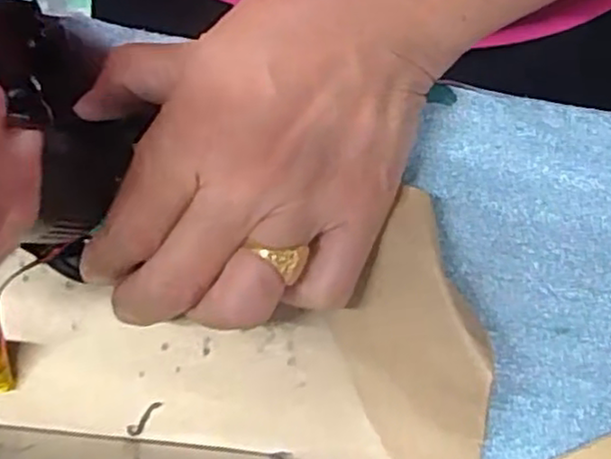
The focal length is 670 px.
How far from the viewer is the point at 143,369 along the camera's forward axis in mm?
277

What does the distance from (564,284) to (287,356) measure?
4.15 inches

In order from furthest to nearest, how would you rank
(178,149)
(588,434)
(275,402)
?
(275,402), (588,434), (178,149)

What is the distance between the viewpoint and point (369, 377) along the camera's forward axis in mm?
252

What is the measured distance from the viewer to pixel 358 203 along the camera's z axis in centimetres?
22.9

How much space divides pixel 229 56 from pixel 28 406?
0.497 feet

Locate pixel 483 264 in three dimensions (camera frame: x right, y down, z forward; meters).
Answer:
(0.067, 0.013, 0.250)

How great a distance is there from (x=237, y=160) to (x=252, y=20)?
46 mm

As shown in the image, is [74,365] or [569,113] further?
[74,365]

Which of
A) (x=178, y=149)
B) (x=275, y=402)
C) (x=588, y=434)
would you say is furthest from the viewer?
(x=275, y=402)

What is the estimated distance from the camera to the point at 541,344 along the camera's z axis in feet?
0.803

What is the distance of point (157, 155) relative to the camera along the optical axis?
0.718 ft

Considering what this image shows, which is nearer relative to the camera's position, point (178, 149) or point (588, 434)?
point (178, 149)

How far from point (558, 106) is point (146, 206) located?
15.0 centimetres

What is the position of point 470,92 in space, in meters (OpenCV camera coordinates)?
(0.064, -0.053, 0.253)

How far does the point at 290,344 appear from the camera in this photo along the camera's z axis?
264 millimetres

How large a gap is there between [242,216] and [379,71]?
0.064 m

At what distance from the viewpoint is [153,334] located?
277mm

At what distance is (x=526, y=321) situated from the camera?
24.6 centimetres

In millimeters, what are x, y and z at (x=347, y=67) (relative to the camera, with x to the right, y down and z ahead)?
(14, -53, 216)

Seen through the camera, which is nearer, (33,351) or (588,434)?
(588,434)

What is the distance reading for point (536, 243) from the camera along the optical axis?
0.805ft

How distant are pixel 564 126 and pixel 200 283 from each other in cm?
14.2
